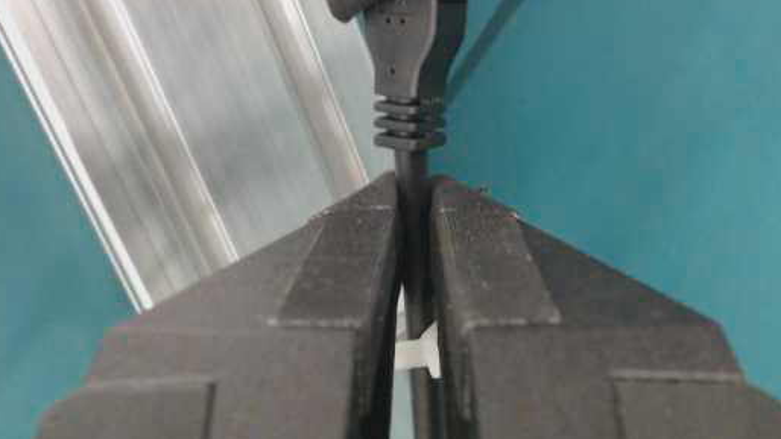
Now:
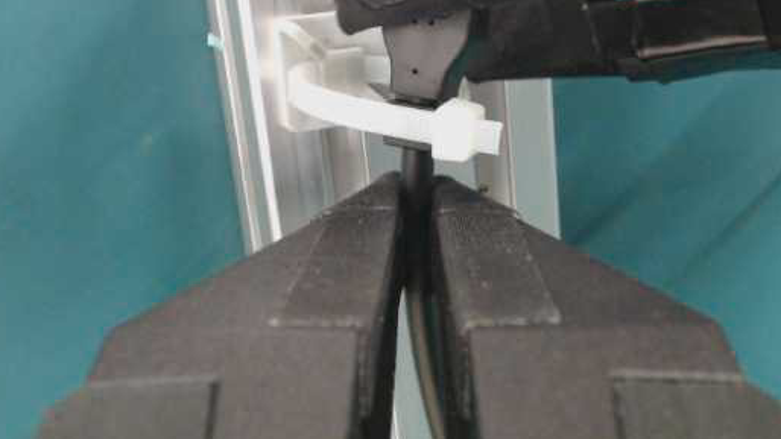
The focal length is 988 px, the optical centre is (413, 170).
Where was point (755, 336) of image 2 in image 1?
[616, 43]
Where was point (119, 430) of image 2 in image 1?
on the gripper
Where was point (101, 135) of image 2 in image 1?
out of view
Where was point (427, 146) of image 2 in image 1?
moved
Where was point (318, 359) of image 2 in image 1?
on the gripper
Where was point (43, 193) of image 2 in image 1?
out of view
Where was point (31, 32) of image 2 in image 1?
out of view
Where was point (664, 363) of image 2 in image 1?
on the gripper
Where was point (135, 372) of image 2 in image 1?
on the gripper
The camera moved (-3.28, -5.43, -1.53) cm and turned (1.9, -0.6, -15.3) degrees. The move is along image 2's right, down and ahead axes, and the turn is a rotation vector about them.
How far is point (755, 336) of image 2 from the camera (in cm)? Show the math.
In image 1: (616, 43)
Lens distortion: small
With the camera's turn undone = (616, 43) rotated by (-1.9, 0.6, 15.3) degrees = (648, 135)
Parallax in y = 135 − 336 = -201 px
Pixels from centre = 135 − 170 = -35 px
Depth = (focal length × move down − pixels from centre × move ahead) ÷ parallax = (988 × (-5.43) − (-35) × (-1.53)) ÷ (-201) = (-5364.84 − 53.55) ÷ (-201) = -5418.39 ÷ (-201) = 27.0 cm
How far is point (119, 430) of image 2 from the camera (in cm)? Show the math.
In image 1: it moves with the camera, so can't triangulate
Depth ≈ 7.1 cm
